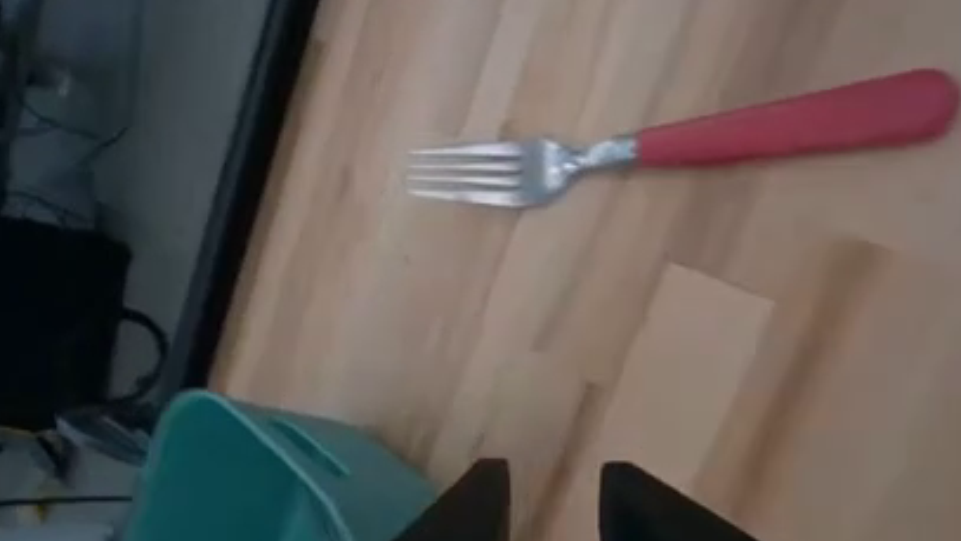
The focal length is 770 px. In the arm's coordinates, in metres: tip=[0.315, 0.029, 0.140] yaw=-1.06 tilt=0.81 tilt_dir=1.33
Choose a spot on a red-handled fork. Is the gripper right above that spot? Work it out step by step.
Red-handled fork: pixel (683, 140)
Spot straight below the gripper: (843, 502)
Error right in the image ≈ -0.039 m
Error up in the image ≈ 0.121 m
Image right, in the arm's axes = (cos(yaw), sin(yaw)) = (cos(-1.06), sin(-1.06)) = (0.489, -0.872)
Image up, in the arm's axes = (-sin(yaw), cos(yaw)) = (0.872, 0.489)
Move = error right × image right + error up × image up = -0.039 × (0.489, -0.872) + 0.121 × (0.872, 0.489) = (0.086, 0.093) m
Target = tip + move = (0.315, 0.029) + (0.086, 0.093) = (0.401, 0.122) m
Distance to move = √(0.086² + 0.093²) = 0.127 m
Lined up (within 0.02 m)? 0.127 ≥ 0.02, so no
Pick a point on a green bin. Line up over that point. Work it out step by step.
Green bin: pixel (246, 518)
Spot straight below the gripper: (843, 502)
Error right in the image ≈ -0.268 m
Error up in the image ≈ -0.007 m
Image right, in the arm's axes = (cos(yaw), sin(yaw)) = (cos(-1.06), sin(-1.06)) = (0.489, -0.872)
Image up, in the arm's axes = (-sin(yaw), cos(yaw)) = (0.872, 0.489)
Move = error right × image right + error up × image up = -0.268 × (0.489, -0.872) + (-0.007) × (0.872, 0.489) = (-0.137, 0.230) m
Target = tip + move = (0.315, 0.029) + (-0.137, 0.230) = (0.178, 0.259) m
Distance to move = √((-0.137)² + 0.230²) = 0.268 m
Lined up to begin with (within 0.02 m)? 0.268 ≥ 0.02, so no
